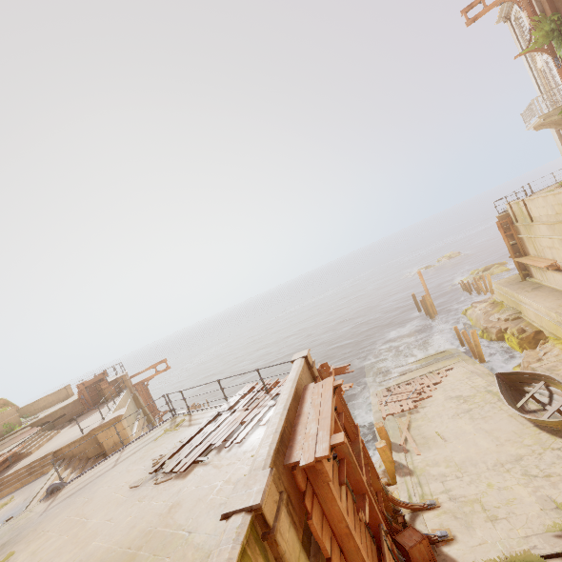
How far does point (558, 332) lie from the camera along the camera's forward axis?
1556 cm

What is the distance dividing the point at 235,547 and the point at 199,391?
51.7 metres

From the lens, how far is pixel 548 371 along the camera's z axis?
37.2 ft

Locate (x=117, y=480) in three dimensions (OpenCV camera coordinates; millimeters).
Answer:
(-4832, 5925, 8948)

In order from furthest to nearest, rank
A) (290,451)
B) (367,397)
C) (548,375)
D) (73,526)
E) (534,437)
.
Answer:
(367,397) → (548,375) → (534,437) → (73,526) → (290,451)

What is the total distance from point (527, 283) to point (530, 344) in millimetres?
5399

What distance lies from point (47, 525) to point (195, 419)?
183 inches

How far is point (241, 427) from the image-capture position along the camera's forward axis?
27.8 ft

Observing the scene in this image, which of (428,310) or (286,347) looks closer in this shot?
(428,310)

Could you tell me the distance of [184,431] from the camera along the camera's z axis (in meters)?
10.6

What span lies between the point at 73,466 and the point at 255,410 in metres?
10.6

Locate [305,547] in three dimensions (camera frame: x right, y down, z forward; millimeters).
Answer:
(340, 3690, 4143)

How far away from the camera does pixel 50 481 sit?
12.0 meters

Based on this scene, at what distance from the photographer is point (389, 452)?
11442mm

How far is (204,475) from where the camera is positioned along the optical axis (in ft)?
22.9

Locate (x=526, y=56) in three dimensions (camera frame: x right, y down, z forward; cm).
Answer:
(1747, -1593, 2189)

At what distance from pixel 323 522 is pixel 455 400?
13537 millimetres

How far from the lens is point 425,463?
10.8 metres

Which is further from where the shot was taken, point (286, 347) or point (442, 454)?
point (286, 347)

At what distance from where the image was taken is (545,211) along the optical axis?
16.7 metres

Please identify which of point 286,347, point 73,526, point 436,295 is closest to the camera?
point 73,526

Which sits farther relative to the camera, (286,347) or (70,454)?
(286,347)

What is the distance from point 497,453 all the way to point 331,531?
333 inches
